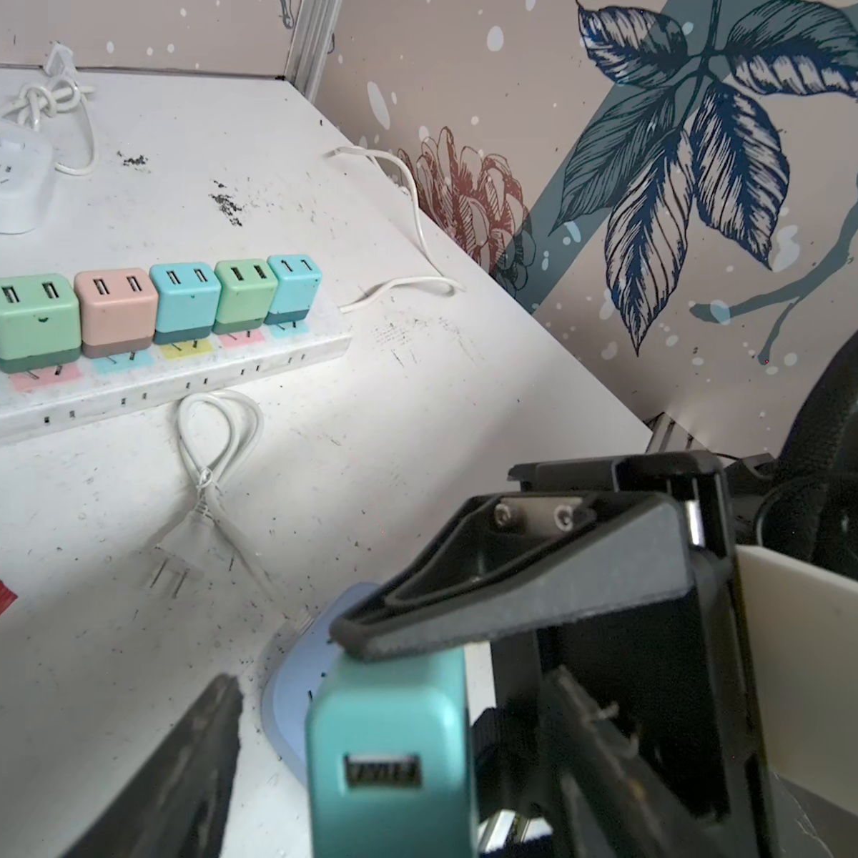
> State whether the white power strip at column 45, row 400 appears left or right of the gripper.
To line up with the white power strip at column 45, row 400, the gripper must shift left.
> Q: how far are the fingertips from the light blue socket block at column 388, row 713? Roughly is fine.
The light blue socket block at column 388, row 713 sits 2 centimeters from the gripper's fingertips.
> How far ahead along the tool axis is the white power strip at column 45, row 400 from the TCP? Roughly is fine.
The fingertips would draw even with the white power strip at column 45, row 400 after a forward move of 19 centimeters.
